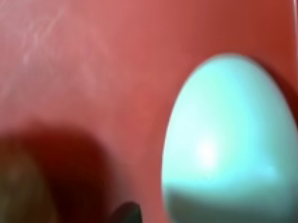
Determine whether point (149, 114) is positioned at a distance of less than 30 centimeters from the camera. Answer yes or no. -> Yes.
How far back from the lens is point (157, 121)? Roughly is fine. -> 11 centimeters.
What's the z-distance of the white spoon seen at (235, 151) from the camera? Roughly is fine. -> 10 centimeters.
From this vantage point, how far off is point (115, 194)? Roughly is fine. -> 12 centimeters.
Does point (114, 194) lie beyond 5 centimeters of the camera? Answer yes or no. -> Yes.
